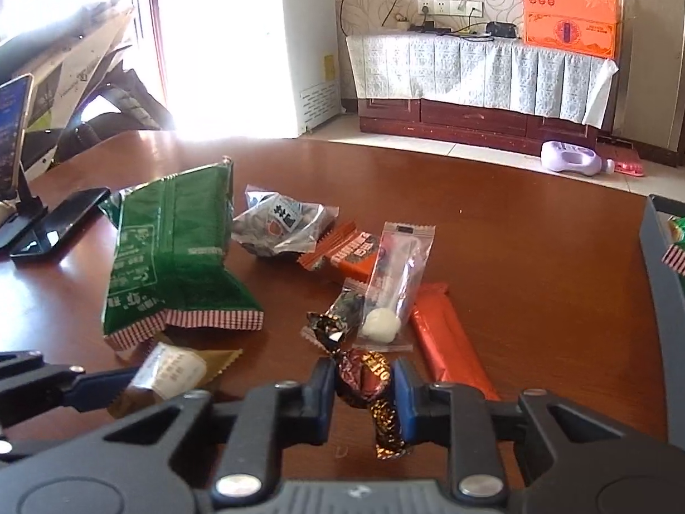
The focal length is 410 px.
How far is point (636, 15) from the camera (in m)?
1.41
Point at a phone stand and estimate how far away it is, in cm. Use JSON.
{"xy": [13, 229], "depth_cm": 38.6}
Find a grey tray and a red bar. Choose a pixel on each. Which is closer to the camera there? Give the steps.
Grey tray: at (673, 325), depth ≈ 19.2 cm
Red bar: at (447, 342), depth ≈ 21.6 cm
Comparison: 19.2 < 21.6
Closer: grey tray
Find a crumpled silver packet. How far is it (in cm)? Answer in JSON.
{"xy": [282, 222], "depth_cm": 31.3}
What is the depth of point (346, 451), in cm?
17.8
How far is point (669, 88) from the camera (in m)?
1.53
